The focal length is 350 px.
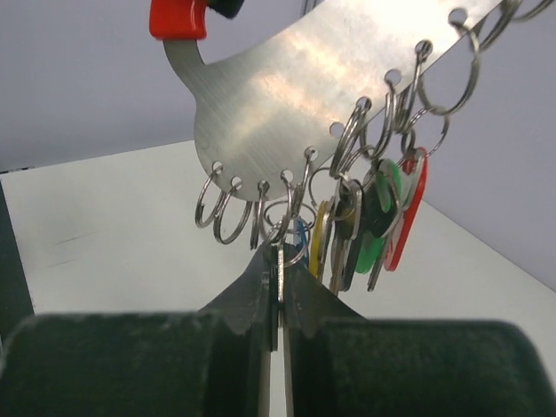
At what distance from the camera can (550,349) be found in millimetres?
483

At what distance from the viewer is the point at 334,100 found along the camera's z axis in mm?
105

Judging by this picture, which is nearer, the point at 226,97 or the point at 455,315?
the point at 226,97

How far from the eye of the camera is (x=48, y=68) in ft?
2.024

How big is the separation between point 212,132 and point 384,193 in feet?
0.199

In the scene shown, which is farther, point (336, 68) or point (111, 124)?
point (111, 124)

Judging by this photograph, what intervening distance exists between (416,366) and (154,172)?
0.693m

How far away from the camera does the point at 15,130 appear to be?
0.642 metres

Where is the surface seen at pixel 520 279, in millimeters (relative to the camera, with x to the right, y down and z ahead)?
(423, 124, 593)

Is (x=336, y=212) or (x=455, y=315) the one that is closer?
(x=336, y=212)

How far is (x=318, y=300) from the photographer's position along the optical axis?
0.088 m

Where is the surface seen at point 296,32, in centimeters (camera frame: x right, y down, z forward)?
(0.6, -5.3, 10.5)

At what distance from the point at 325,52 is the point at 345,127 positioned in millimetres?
23

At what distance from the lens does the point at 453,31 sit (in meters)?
0.097

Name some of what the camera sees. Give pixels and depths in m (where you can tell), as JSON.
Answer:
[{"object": "curved steel plate", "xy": [289, 93], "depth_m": 0.108}, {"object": "small keyring", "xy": [293, 212]}, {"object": "keys", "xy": [377, 218], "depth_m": 0.118}]

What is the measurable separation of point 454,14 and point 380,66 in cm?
2.4

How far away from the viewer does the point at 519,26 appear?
1.743 feet

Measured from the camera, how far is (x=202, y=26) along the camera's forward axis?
0.113 meters
